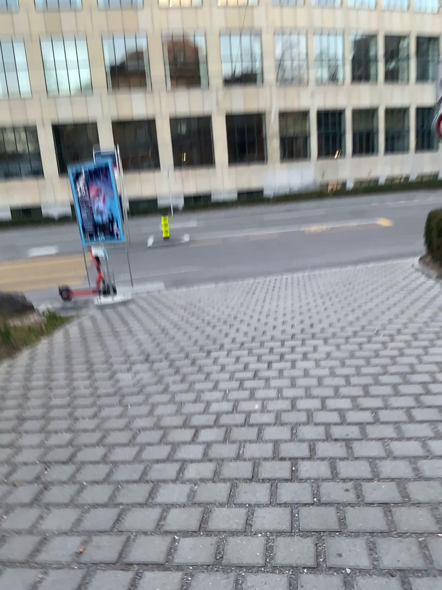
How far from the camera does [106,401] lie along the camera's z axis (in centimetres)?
364

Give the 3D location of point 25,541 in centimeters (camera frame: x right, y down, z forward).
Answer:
(-85, 111, 216)

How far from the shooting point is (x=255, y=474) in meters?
2.48

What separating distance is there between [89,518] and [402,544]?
136 cm

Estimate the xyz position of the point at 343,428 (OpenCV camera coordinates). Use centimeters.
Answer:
(72, 82, 287)

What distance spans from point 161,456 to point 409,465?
131 centimetres

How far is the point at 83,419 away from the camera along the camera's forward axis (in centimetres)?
335

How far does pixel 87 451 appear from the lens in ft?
9.48

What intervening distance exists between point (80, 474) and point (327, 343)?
2.55m

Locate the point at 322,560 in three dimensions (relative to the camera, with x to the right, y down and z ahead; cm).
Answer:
(39, 102, 186)

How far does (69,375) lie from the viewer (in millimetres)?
4281

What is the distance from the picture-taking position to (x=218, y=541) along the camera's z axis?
2.02 metres

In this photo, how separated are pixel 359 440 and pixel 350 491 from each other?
0.49 m

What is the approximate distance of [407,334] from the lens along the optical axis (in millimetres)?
4457

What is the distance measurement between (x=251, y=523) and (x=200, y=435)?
898 millimetres

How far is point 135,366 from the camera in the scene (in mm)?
4387

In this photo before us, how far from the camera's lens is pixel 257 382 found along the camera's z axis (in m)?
3.72
